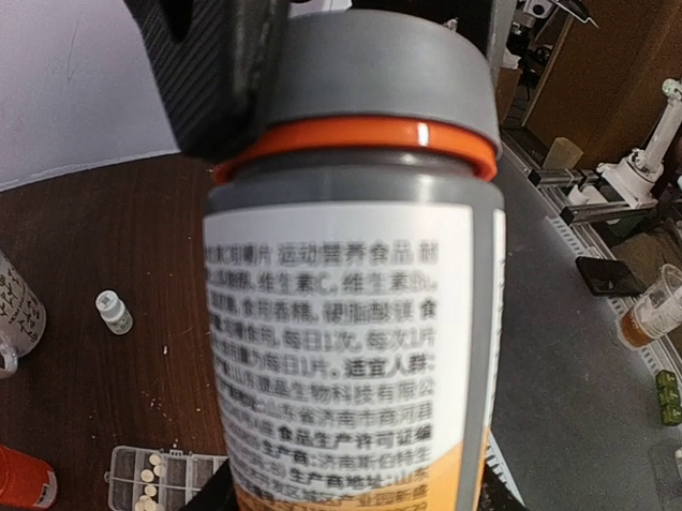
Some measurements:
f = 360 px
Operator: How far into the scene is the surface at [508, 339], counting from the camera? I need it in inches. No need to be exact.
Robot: Its depth is about 16 in.
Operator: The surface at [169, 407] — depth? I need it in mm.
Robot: Close to 310 mm.
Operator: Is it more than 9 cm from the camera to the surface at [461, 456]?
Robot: No
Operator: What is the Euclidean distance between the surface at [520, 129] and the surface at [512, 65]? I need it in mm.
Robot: Straight line: 2351 mm.
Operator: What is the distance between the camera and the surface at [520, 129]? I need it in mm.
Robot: 2662 mm, roughly.
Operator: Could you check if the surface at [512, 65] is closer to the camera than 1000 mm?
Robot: Yes
